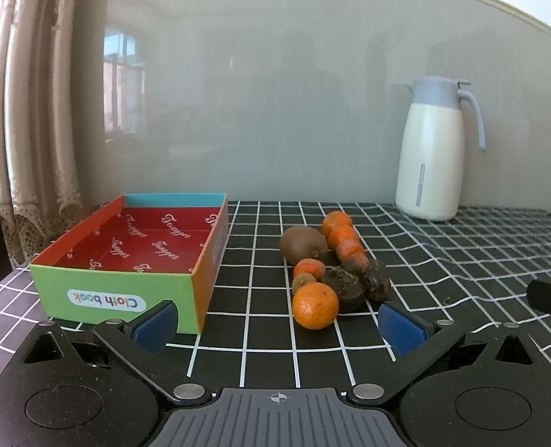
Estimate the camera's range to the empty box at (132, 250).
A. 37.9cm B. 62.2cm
A.
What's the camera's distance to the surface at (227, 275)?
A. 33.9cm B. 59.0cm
A.
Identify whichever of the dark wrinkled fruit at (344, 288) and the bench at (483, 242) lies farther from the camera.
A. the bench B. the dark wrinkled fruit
A.
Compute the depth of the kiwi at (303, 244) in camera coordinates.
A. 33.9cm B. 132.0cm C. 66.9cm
A.
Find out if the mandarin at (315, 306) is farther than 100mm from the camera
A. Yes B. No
A.
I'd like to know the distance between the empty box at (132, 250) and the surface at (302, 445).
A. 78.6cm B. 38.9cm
B.
